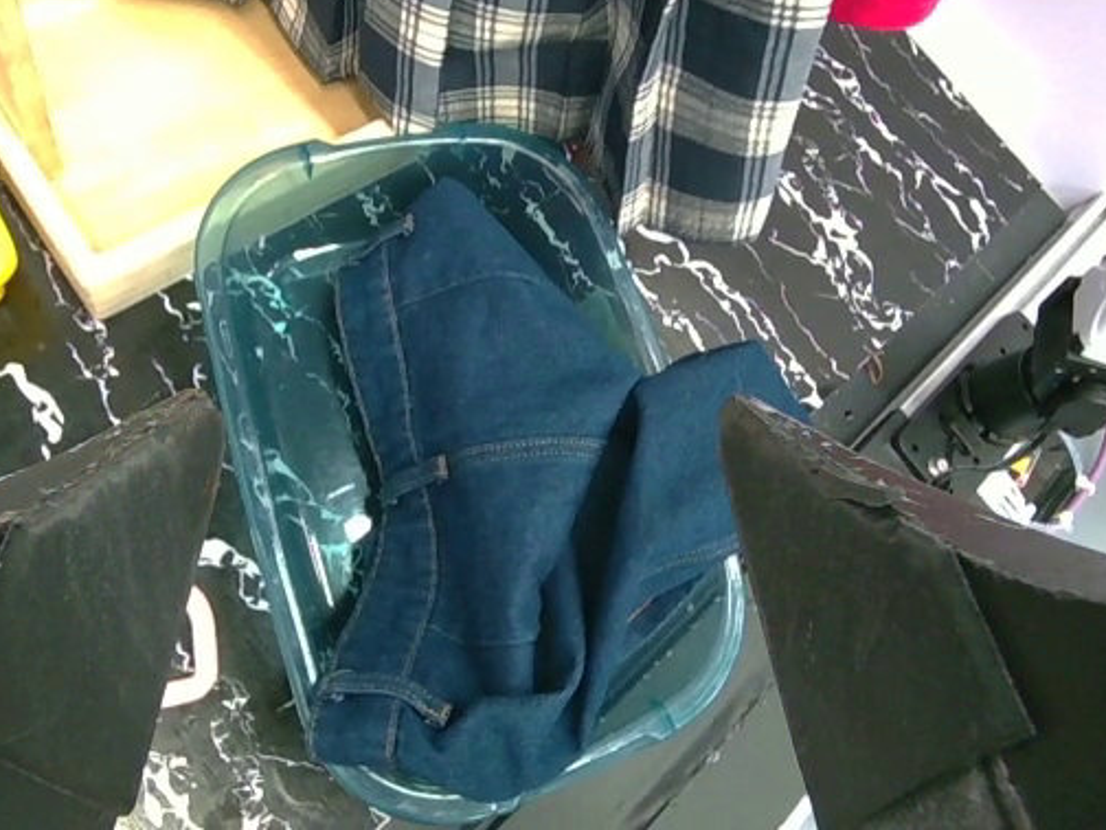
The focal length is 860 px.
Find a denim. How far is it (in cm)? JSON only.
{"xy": [556, 501], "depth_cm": 42.1}
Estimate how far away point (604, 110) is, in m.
0.533
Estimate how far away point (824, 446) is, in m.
0.117
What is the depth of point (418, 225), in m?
0.517
